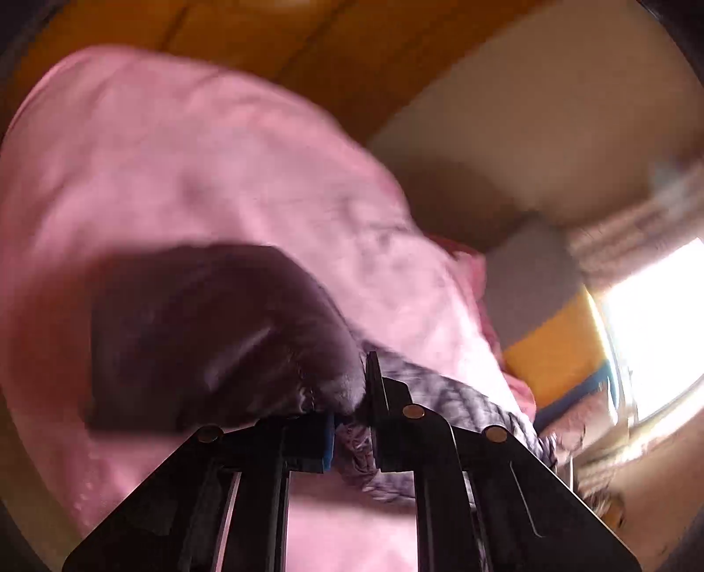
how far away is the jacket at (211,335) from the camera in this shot It's 0.134 metres away.
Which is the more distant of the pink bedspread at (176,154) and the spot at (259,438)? The pink bedspread at (176,154) is the more distant one.
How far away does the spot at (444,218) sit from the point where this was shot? Maybe 1.135 metres.
